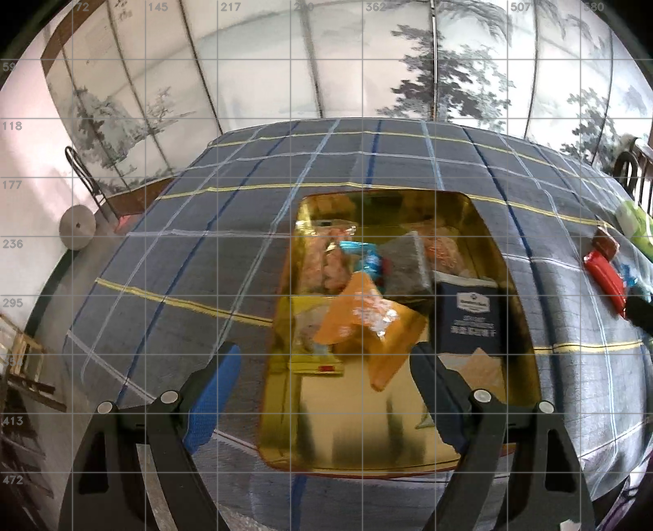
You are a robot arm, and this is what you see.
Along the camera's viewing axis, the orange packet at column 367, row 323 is 16.1 centimetres out.
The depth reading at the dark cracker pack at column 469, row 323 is 16.7 centimetres.
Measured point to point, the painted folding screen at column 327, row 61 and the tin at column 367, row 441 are 116.1 centimetres apart.
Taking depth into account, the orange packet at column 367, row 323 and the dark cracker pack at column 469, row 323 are 8.3 centimetres apart.
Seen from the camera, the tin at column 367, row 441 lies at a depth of 15.0 centimetres.
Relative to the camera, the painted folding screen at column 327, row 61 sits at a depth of 74.5 centimetres.
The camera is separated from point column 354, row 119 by 53.4 centimetres.
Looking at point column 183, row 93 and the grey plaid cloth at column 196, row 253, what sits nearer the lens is the grey plaid cloth at column 196, row 253.
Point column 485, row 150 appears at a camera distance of 38.9 centimetres.
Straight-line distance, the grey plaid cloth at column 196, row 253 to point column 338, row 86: 97.0 centimetres.
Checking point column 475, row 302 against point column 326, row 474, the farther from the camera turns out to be point column 475, row 302.
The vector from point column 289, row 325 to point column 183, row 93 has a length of 132.7 centimetres.
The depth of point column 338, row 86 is 83.7 centimetres.
